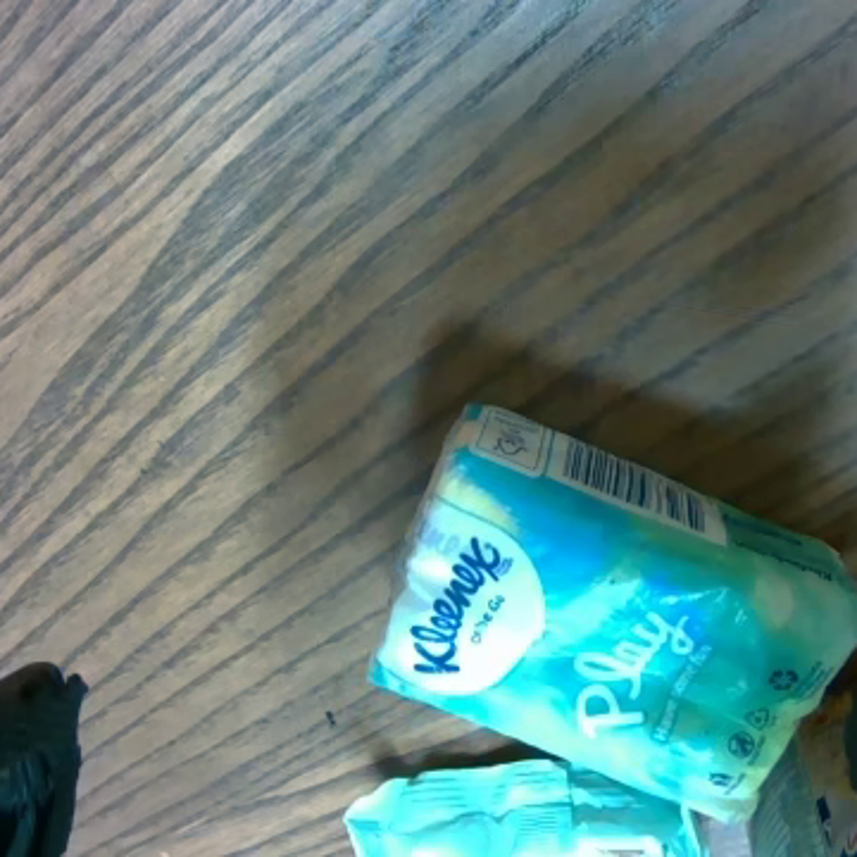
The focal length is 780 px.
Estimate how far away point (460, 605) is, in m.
0.131
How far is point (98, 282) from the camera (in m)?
0.149
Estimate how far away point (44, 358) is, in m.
0.157
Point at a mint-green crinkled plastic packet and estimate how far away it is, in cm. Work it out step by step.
Position in the image: (622, 622)
Opposite edges: (409, 535), (818, 698)
Span in the image = sqrt((818 - 409)**2 + (698 - 535)**2) = 440 px
True span ~ 7.4 cm
Depth = focal length * true span / span in the image = 780 * 7.4 / 440 = 13.1 cm
